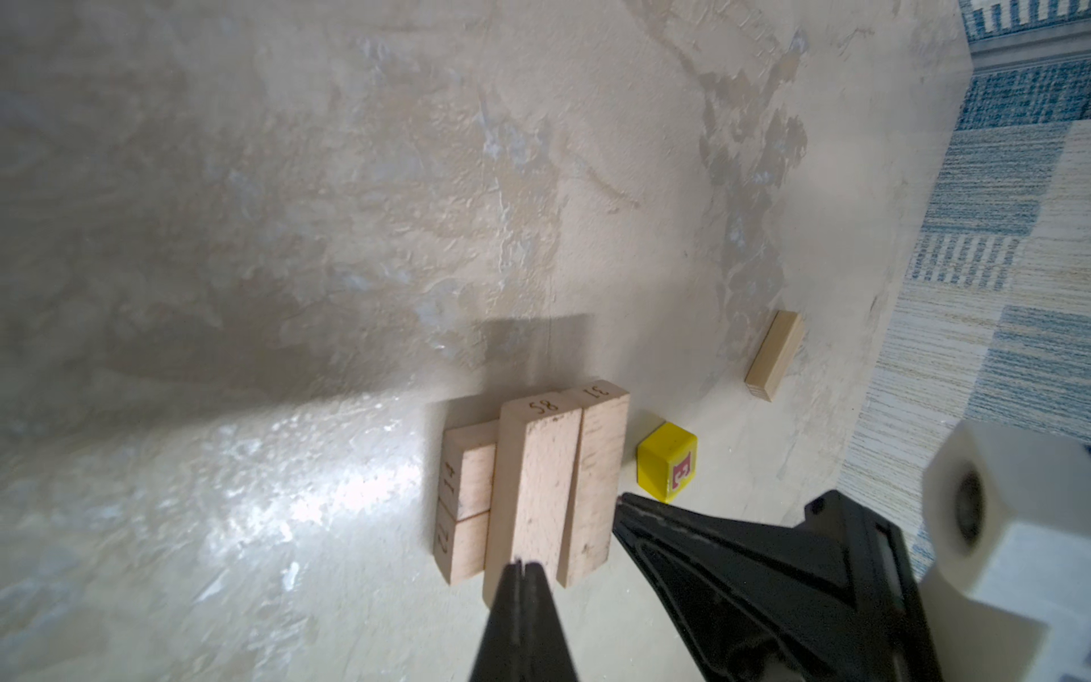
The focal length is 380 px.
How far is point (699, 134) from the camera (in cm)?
18.0
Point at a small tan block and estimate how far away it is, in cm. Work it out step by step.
Pixel: (460, 536)
Opposite edges: (433, 543), (485, 548)
Size in pixels = sqrt((485 - 433)^2 + (548 - 543)^2) = 52 px
Real size: about 1.9 cm
Distance = focal length * real size / size in pixels = 380 * 1.9 / 52 = 13.9 cm
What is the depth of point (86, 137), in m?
0.070
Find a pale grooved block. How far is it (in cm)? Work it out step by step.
Pixel: (604, 399)
Opposite edges: (590, 573), (596, 381)
Size in pixels = sqrt((596 - 590)^2 + (573 - 381)^2) = 192 px
Real size: about 7.6 cm
Distance = focal length * real size / size in pixels = 380 * 7.6 / 192 = 15.0 cm
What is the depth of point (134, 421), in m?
0.084
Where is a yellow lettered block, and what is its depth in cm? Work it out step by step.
Pixel: (668, 448)
Opposite edges: (645, 438), (689, 482)
Size in pixels = sqrt((689 - 645)^2 + (482 - 438)^2) = 62 px
Real size: about 3.5 cm
Distance = focal length * real size / size in pixels = 380 * 3.5 / 62 = 21.5 cm
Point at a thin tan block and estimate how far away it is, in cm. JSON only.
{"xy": [786, 332], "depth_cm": 28.0}
